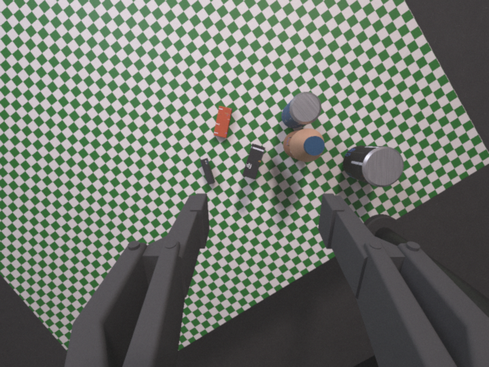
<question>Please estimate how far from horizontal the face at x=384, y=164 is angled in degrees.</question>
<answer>0 deg.</answer>
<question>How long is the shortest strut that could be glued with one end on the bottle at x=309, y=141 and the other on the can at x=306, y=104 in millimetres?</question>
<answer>6 mm.</answer>
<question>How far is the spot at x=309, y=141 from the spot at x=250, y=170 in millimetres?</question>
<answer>129 mm.</answer>
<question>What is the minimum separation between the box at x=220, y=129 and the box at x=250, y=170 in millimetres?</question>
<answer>58 mm.</answer>
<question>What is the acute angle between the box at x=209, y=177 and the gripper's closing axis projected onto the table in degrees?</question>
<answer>73 deg.</answer>
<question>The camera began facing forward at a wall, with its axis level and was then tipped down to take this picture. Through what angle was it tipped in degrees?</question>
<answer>81 deg.</answer>
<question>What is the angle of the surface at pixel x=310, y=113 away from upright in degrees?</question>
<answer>90 deg.</answer>
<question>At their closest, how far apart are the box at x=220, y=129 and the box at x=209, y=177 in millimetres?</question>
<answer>52 mm.</answer>
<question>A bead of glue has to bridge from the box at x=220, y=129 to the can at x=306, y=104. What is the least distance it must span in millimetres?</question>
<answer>107 mm.</answer>
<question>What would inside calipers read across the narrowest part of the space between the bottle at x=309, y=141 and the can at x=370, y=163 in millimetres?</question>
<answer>79 mm.</answer>
